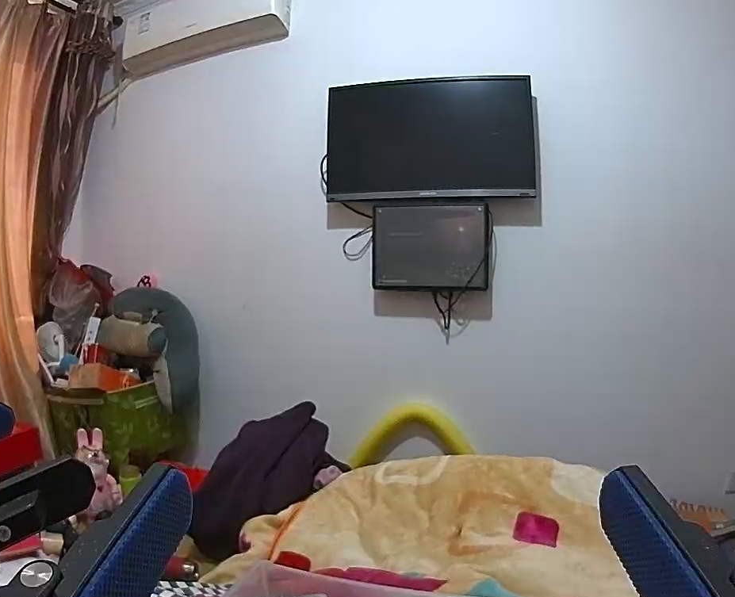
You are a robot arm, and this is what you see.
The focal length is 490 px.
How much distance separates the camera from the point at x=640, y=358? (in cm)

approximately 151.3 centimeters

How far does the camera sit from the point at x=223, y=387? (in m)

approximately 1.948 meters

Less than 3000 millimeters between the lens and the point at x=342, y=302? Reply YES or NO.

YES

